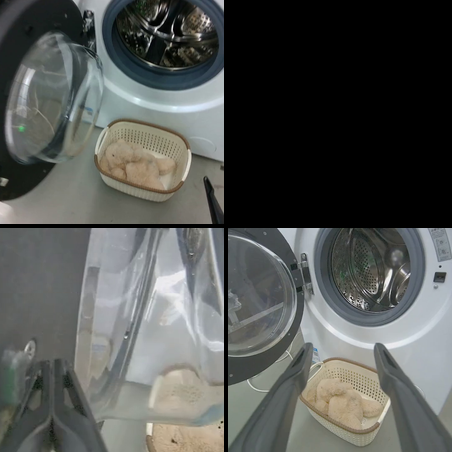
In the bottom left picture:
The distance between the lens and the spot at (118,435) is 25.8 in.
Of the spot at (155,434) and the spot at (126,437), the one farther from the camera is the spot at (126,437).
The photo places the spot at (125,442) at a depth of 25.6 in.
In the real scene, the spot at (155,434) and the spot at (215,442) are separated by 3.8 in, point to point.
